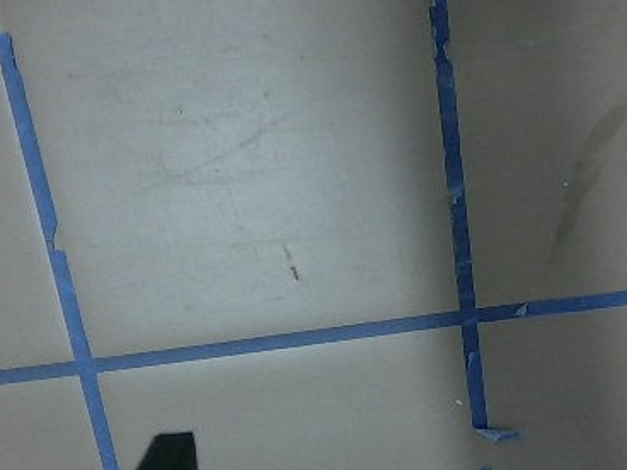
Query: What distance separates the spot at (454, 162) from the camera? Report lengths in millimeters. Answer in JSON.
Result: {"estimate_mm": 457}
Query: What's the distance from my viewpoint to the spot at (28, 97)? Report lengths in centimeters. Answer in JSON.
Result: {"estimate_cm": 45.2}
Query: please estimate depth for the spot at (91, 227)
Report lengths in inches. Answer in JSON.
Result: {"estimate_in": 18.9}
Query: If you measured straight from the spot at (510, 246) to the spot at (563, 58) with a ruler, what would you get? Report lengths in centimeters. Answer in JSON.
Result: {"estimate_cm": 11.6}
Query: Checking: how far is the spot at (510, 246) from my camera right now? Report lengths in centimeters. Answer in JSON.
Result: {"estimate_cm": 47.5}
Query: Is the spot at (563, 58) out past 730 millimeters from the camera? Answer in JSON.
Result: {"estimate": false}
